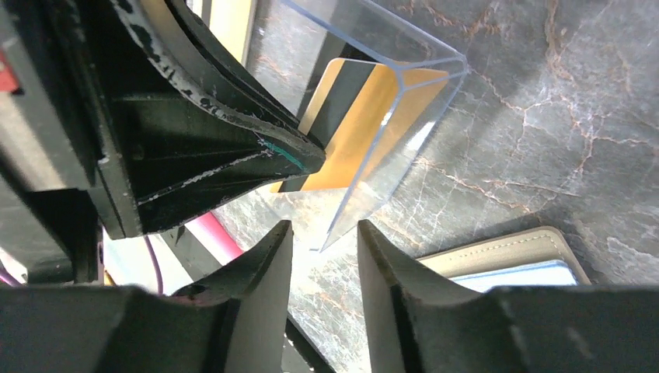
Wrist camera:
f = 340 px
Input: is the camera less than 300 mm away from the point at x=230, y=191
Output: Yes
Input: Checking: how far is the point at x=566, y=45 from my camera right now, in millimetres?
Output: 121 mm
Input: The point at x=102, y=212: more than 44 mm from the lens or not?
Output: Yes
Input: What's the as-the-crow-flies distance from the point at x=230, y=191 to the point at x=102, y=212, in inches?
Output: 1.9 in
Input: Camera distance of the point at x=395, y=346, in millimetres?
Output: 70 mm
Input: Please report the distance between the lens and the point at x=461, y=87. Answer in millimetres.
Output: 149 mm
